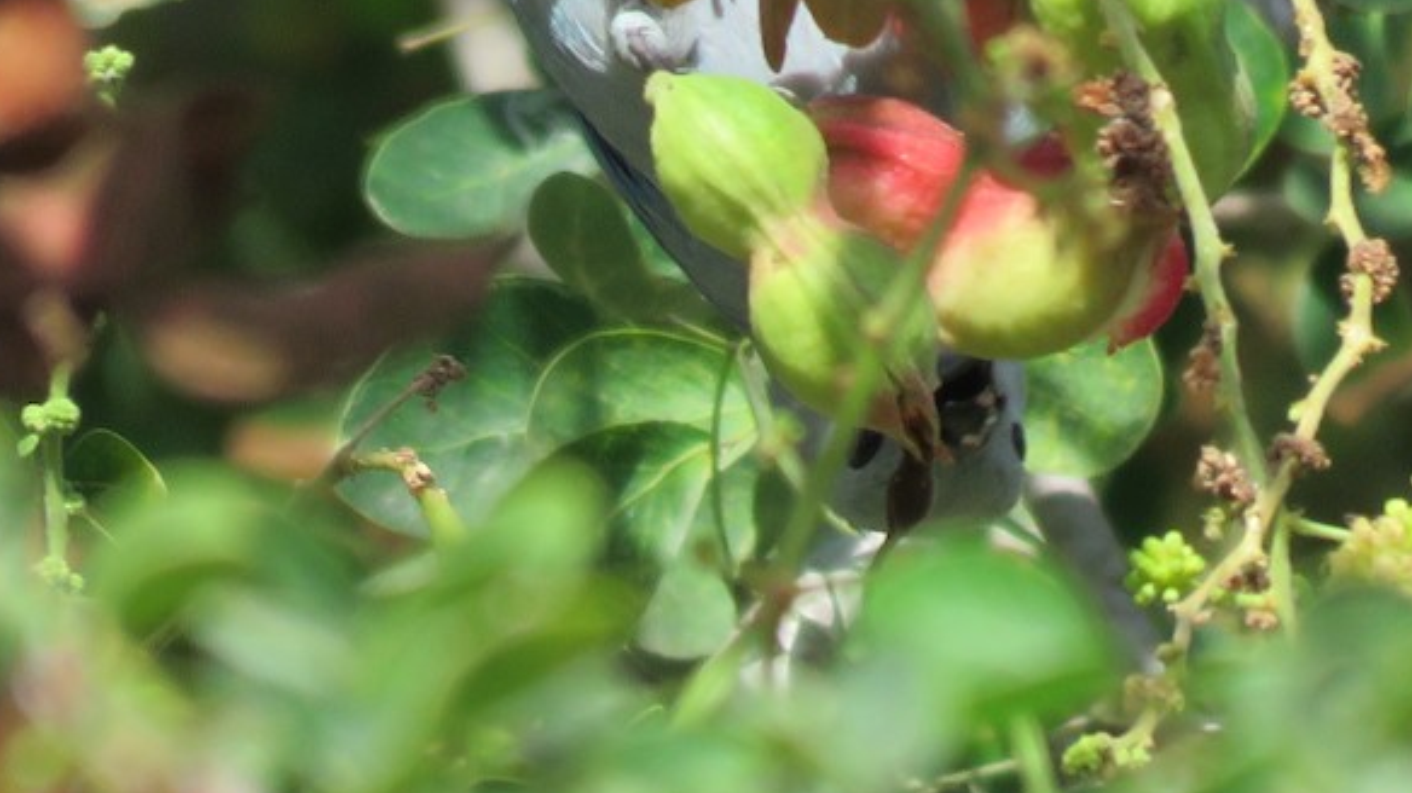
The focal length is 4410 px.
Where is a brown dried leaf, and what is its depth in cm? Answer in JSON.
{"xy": [305, 320], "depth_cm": 48.2}
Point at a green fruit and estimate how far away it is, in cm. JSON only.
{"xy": [1161, 20], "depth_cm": 60.9}
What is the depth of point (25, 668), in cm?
42.8
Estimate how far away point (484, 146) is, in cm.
88.5
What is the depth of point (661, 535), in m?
0.76
